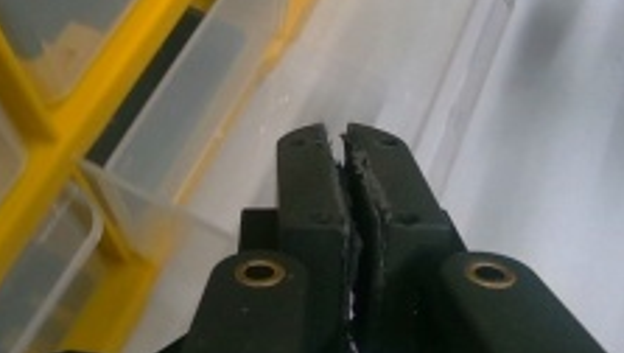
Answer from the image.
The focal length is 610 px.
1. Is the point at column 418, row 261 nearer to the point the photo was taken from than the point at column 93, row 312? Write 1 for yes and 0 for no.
1
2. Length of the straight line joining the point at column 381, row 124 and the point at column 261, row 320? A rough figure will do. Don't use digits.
twenty-three centimetres
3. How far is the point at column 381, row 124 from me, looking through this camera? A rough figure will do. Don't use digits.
twenty-nine centimetres
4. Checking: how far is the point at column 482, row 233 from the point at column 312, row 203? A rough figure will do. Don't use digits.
twenty centimetres
